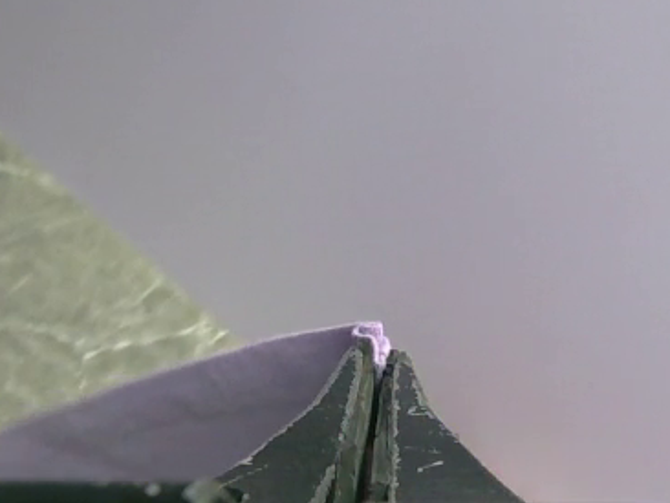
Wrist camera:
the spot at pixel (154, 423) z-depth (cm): 20.7
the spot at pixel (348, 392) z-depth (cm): 11.5
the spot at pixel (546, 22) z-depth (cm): 61.4
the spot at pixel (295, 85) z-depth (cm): 70.1
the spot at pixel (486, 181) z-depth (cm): 71.7
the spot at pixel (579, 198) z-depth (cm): 70.6
